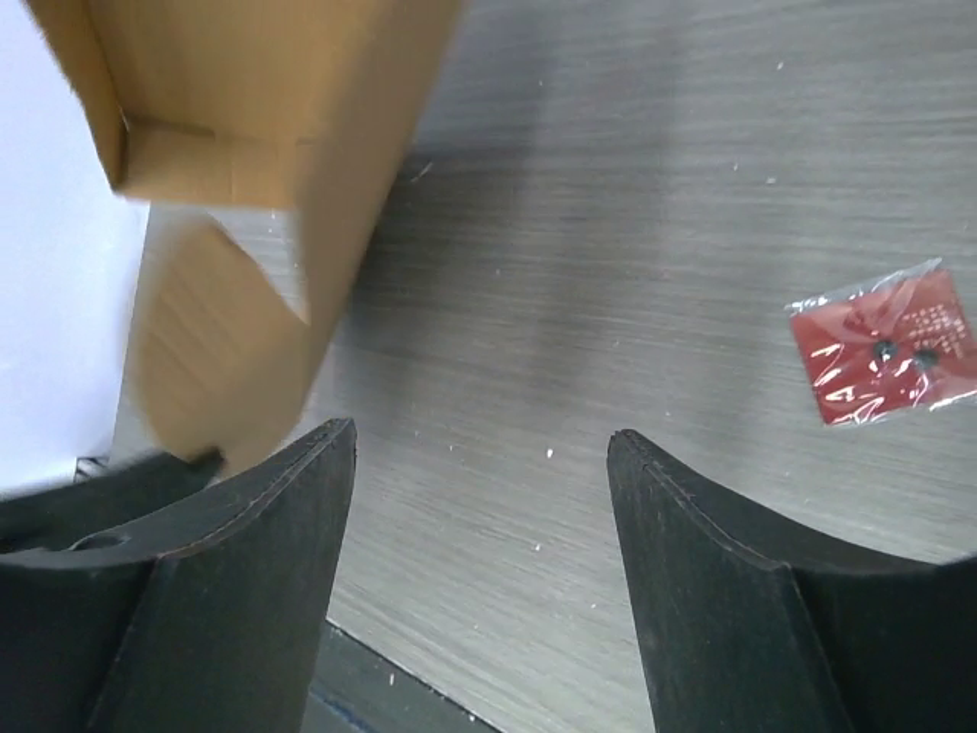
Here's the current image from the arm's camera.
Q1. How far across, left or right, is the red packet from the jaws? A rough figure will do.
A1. I'd say 20 cm right.

